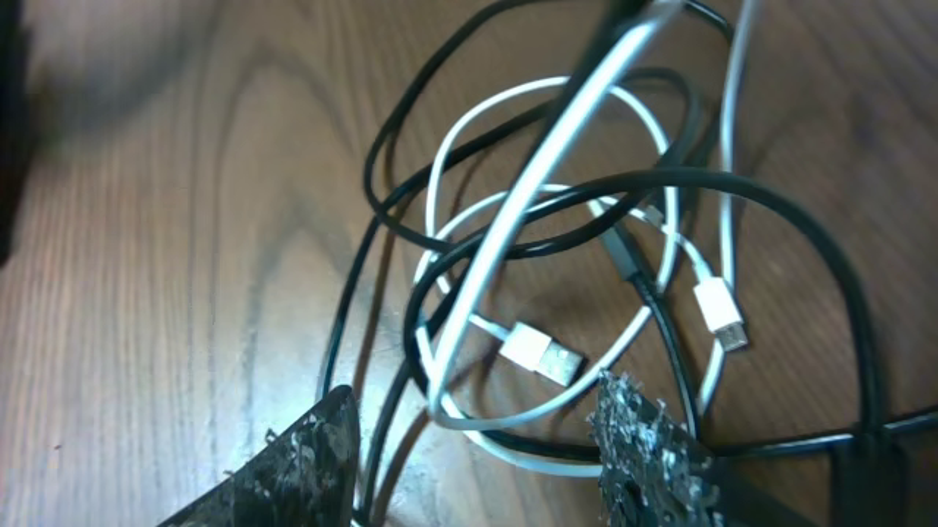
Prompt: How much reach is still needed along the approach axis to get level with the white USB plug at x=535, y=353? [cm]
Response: 6.6 centimetres

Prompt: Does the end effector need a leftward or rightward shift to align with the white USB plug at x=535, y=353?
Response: right

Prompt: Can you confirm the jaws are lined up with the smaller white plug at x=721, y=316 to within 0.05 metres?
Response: no

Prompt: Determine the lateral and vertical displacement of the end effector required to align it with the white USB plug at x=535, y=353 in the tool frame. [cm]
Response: right 2.4 centimetres, down 2.7 centimetres

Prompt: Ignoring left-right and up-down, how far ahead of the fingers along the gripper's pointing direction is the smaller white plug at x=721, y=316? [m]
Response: 0.061 metres

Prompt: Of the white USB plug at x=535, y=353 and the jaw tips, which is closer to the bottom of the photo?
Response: the jaw tips

